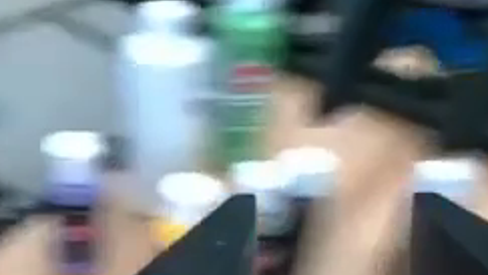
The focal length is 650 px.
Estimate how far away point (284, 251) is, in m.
0.407
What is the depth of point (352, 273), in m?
0.475
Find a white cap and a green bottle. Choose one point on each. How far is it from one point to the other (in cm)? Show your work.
White cap: pixel (308, 163), depth ≈ 41.4 cm
Green bottle: pixel (250, 21), depth ≈ 49.3 cm
Difference across the image ≈ 10.8 cm
Depth difference = 49.3 - 41.4 = 7.9 cm
Straight-line distance = √(difference across the image² + depth difference²) = √(10.8² + 7.9²) = 13.4 cm
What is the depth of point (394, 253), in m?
0.496
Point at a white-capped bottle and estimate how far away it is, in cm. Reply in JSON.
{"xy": [165, 55], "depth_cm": 43.0}
